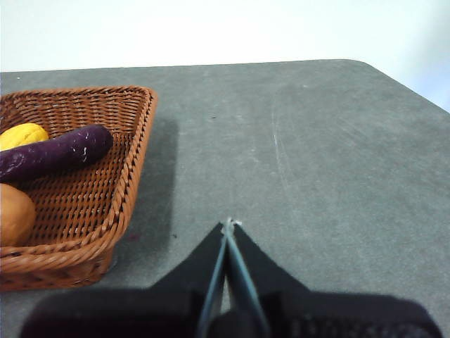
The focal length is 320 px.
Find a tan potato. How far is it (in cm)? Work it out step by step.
Location: (15, 213)
Endpoints: (17, 189), (17, 242)
Apparent size = 242 - 189 = 53 px
Actual size: about 4.0 cm
Depth = focal length * actual size / apparent size = 320 * 4.0 / 53 = 24.2 cm
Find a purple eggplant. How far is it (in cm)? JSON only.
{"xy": [57, 153], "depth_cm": 29.7}
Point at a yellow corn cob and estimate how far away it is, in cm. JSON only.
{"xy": [22, 134], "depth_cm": 32.9}
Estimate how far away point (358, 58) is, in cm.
72.4
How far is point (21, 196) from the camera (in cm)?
24.4
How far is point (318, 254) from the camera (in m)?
0.268
